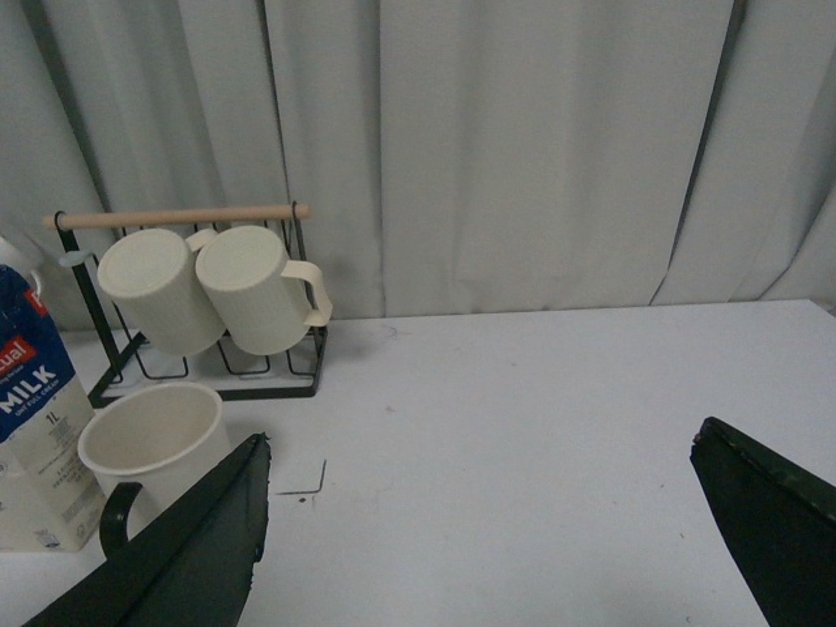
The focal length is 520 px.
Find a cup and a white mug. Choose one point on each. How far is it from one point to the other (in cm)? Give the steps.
Cup: pixel (251, 281), depth ≈ 42.5 cm
White mug: pixel (161, 436), depth ≈ 41.7 cm
Gap in the image plane ≈ 14.5 cm
Depth gap = 42.5 − 41.7 = 0.8 cm
Distance = √(gap in the image plane² + depth gap²) = √(14.5² + 0.8²) = 14.5 cm
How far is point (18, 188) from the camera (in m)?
0.53
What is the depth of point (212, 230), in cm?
46.7
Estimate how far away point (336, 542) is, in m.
0.38
